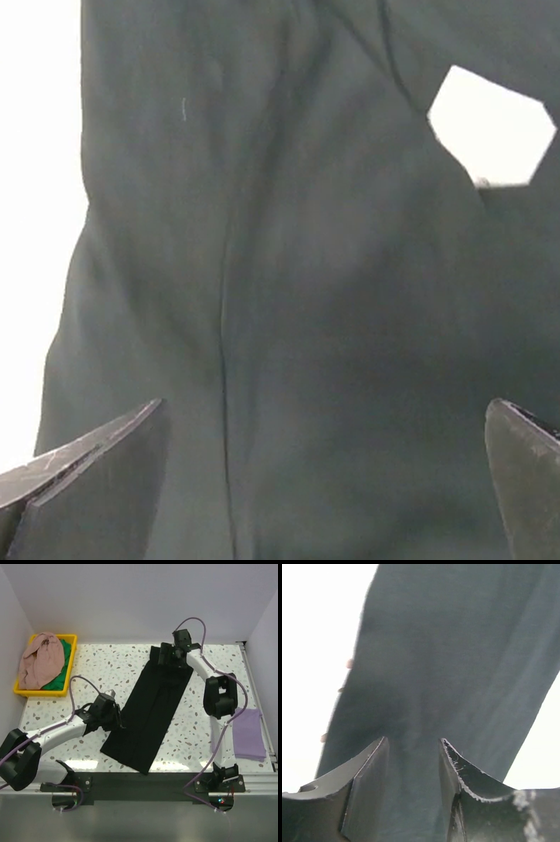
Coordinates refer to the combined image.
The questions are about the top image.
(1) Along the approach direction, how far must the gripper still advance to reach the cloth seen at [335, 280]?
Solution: For the fingertips to be even with the cloth seen at [335, 280], the arm must advance 0.059 m.
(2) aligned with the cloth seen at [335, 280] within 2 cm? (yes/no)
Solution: Yes
